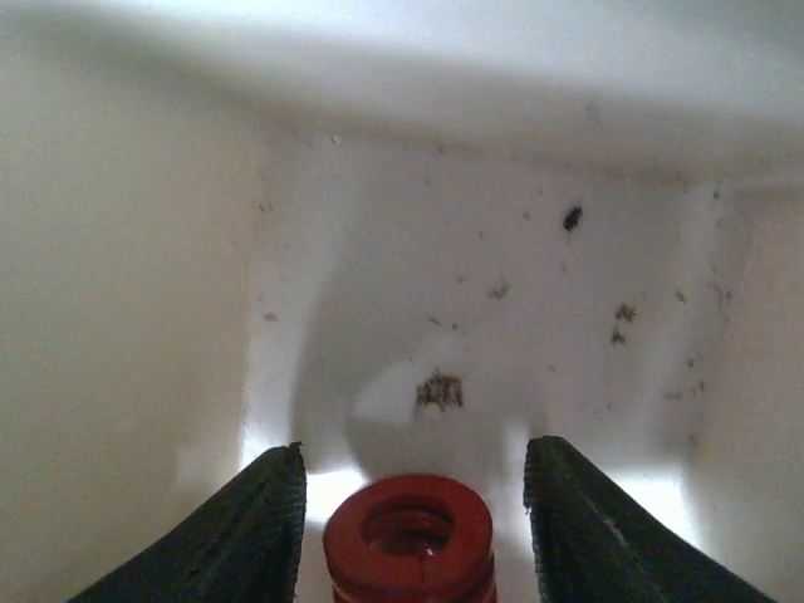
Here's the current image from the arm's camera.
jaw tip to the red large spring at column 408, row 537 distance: 1.4 centimetres.
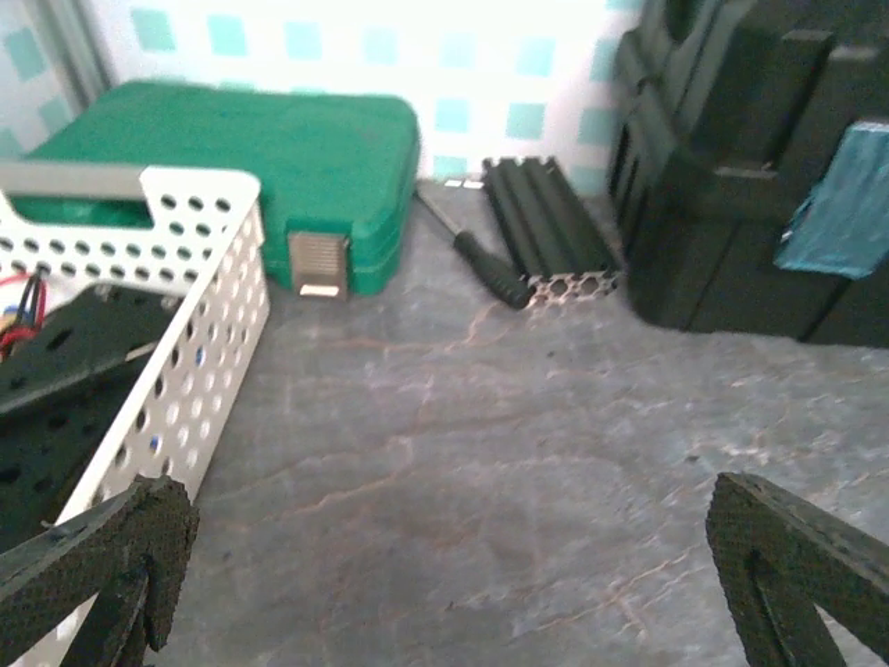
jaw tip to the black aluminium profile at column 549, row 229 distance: 30.5 centimetres.
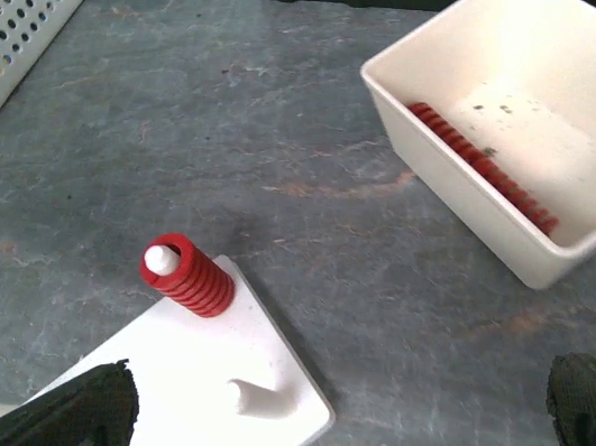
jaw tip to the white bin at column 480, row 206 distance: 14.1 centimetres.
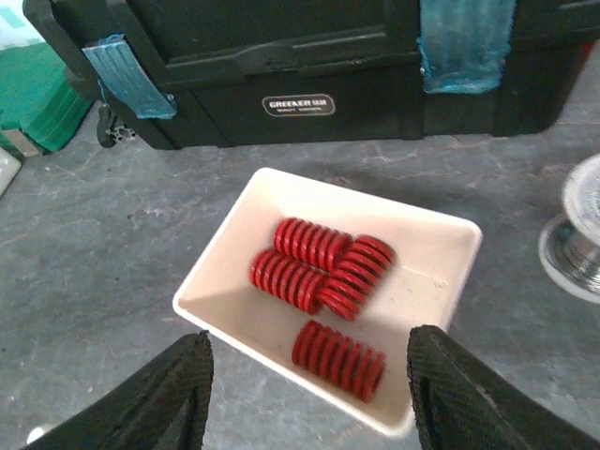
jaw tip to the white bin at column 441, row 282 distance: 17.2 centimetres.
